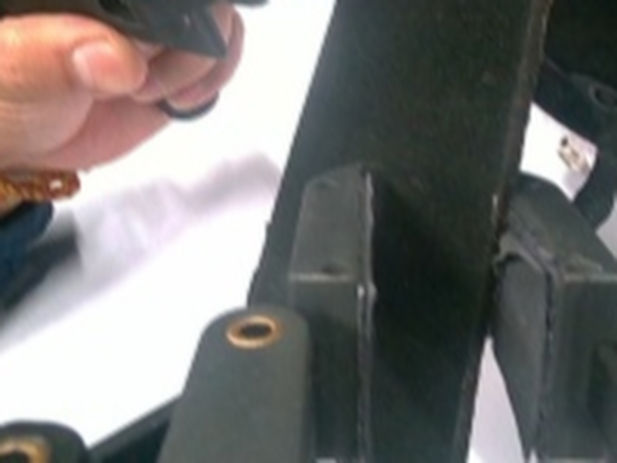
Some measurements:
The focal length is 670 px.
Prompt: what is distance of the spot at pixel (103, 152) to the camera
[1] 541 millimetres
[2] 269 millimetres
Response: 2

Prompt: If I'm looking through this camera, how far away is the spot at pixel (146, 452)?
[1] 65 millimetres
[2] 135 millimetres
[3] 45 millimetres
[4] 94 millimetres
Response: 1

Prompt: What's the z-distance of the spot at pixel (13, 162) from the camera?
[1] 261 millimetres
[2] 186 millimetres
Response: 1

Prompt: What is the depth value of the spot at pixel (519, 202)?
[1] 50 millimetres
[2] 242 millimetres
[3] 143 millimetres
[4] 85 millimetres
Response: 4

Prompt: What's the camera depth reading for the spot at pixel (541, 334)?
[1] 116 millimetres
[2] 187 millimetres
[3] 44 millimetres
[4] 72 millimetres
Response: 4

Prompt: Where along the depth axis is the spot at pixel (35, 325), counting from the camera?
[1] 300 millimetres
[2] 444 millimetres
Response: 1

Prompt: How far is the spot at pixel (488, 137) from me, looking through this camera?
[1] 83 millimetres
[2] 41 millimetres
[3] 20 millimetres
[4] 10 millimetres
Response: 1

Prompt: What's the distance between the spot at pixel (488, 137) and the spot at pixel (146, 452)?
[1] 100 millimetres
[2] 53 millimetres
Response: 2

